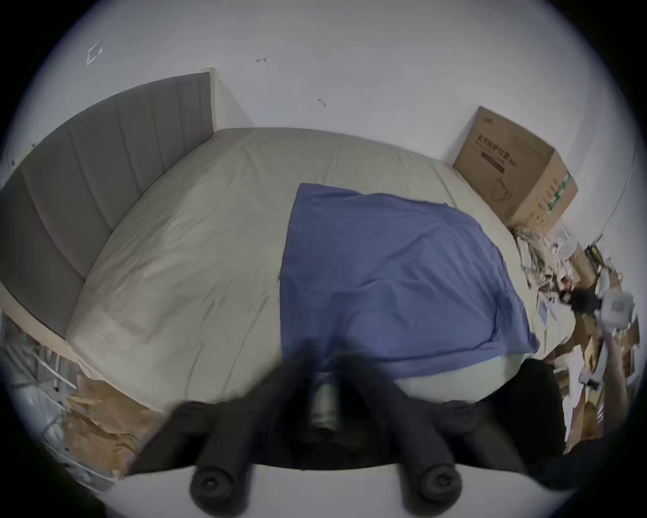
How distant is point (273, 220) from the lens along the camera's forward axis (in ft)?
1.302

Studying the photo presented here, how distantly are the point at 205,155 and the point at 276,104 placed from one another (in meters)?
0.492

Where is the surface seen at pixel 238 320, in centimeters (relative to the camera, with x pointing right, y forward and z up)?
(-12.5, 25.6, -8.9)

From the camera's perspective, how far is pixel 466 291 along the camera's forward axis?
344 mm

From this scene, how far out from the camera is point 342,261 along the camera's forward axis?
34.2cm

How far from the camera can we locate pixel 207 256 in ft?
1.038

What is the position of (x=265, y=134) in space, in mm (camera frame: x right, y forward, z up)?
(-276, 762, 597)

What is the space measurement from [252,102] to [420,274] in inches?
43.24

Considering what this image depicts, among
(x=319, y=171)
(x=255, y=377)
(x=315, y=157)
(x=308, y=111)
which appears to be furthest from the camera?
(x=308, y=111)

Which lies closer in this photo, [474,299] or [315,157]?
[474,299]

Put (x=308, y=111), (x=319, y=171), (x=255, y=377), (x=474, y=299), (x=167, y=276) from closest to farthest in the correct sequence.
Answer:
(x=255, y=377), (x=167, y=276), (x=474, y=299), (x=319, y=171), (x=308, y=111)

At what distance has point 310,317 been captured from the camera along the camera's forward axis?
0.889 feet

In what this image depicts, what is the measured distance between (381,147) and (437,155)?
18.07 inches

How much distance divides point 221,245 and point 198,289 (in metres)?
0.102

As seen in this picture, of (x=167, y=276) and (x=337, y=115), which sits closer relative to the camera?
(x=167, y=276)

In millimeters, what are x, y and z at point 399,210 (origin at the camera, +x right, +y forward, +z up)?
(202, 472, 130)

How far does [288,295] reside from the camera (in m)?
0.291

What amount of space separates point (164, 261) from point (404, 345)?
1.498ft

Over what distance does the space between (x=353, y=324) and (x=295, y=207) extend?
0.291 m

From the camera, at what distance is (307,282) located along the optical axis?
30.7 cm

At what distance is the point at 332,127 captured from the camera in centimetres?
88.6

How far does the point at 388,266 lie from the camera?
350 millimetres

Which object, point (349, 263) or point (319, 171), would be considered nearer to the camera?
point (349, 263)
